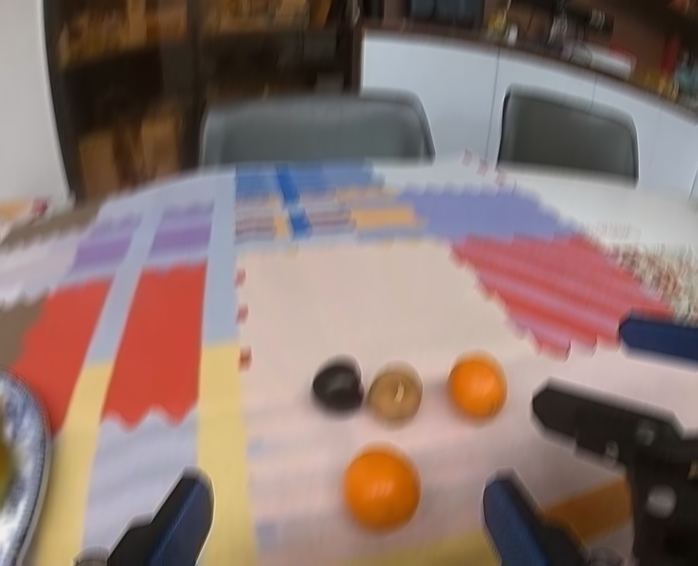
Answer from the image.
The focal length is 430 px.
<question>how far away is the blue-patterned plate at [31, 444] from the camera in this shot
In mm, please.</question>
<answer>Its depth is about 172 mm.</answer>
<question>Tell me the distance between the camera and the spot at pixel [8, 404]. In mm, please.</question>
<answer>That's 196 mm.</answer>
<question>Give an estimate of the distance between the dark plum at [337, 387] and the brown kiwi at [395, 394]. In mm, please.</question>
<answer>Estimated: 29 mm.</answer>
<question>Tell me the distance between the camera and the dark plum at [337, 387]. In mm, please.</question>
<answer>Roughly 210 mm.</answer>
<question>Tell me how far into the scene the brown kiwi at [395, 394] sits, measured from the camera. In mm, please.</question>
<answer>About 203 mm.</answer>
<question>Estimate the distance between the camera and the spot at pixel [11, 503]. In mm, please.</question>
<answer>The depth is 141 mm.</answer>
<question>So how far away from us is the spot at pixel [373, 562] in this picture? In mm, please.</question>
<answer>146 mm.</answer>
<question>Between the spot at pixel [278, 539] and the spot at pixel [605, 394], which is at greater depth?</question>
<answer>The farther one is the spot at pixel [605, 394].</answer>
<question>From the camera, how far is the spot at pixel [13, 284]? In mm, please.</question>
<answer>I'd say 345 mm.</answer>
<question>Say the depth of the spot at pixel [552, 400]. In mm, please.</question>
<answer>121 mm from the camera.</answer>
